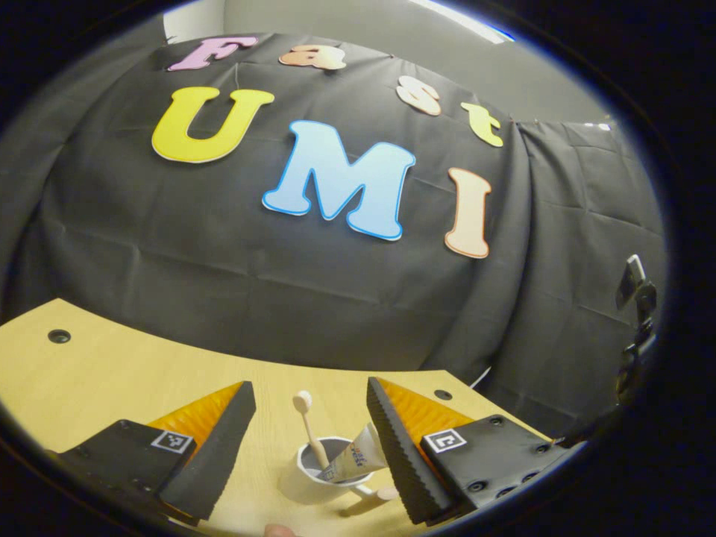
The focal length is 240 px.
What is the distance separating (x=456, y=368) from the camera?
0.857 meters

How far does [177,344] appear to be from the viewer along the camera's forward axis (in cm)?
41.4

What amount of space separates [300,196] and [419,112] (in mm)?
647

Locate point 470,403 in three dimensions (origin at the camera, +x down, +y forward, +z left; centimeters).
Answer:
(41.1, 50.8, -33.5)

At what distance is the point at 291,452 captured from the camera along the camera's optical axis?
242mm

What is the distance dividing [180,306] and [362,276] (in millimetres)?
542

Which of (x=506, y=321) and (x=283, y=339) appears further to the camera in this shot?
(x=506, y=321)

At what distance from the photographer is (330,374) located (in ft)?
1.824

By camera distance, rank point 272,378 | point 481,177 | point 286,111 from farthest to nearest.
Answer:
1. point 481,177
2. point 286,111
3. point 272,378

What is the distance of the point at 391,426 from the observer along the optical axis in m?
0.089

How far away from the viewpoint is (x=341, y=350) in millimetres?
707

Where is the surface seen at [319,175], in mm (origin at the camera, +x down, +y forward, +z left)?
(-305, 636, 101)

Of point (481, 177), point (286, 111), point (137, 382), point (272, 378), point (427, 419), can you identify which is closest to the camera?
point (427, 419)

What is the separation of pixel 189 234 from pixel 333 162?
47.8cm

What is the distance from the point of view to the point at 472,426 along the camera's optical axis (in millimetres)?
72

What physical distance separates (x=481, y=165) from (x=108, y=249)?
1417 millimetres

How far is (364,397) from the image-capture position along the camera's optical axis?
0.483 metres

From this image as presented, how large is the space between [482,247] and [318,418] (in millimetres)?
820

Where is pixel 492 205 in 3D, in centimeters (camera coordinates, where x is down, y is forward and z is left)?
(-28.9, 84.3, -56.8)

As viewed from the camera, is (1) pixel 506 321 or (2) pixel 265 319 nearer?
(2) pixel 265 319

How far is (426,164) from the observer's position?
74.4 cm

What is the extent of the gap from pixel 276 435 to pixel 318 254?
1.693 ft

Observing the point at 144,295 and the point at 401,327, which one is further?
the point at 401,327
